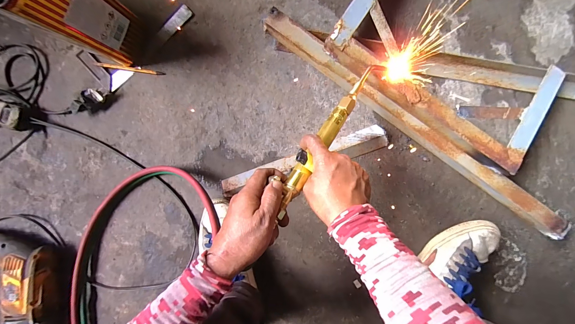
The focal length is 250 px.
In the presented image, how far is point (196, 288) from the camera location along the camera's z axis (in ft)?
0.86

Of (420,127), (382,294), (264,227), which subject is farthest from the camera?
(420,127)

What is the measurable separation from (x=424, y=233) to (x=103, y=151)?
742 millimetres

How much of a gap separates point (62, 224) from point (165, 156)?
278 millimetres

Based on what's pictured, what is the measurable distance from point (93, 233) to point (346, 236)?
21.96 inches

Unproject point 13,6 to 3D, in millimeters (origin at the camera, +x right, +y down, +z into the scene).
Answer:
(-337, -192, 310)

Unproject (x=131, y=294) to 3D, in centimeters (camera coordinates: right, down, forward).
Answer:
(-35.8, 30.2, 57.6)

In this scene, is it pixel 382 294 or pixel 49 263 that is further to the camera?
pixel 49 263

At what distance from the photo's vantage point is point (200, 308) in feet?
0.85

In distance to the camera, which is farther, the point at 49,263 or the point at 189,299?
the point at 49,263

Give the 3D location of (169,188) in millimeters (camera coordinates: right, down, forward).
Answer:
(-261, 58, 559)

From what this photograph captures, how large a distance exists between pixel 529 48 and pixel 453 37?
18.0 centimetres

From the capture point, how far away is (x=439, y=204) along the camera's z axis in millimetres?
573

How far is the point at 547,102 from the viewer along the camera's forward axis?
0.52m

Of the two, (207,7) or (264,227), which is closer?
(264,227)

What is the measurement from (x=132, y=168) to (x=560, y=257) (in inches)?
39.07

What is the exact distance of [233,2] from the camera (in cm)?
55.0

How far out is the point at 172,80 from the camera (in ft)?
1.82

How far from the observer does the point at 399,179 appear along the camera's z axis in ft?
1.87

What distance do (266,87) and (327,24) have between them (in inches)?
7.81

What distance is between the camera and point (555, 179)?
0.58 metres

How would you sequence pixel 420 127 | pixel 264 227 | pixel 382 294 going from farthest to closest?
pixel 420 127 > pixel 264 227 > pixel 382 294

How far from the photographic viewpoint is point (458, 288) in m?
0.45
